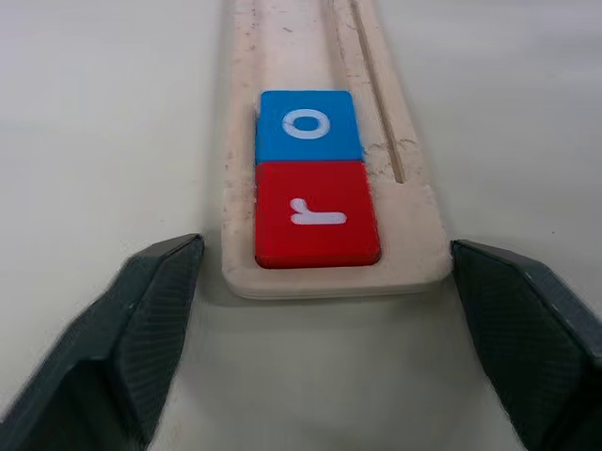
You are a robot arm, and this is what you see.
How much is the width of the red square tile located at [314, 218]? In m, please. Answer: 0.030
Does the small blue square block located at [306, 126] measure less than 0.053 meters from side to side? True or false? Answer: True
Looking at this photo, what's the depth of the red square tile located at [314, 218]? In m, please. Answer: 0.095
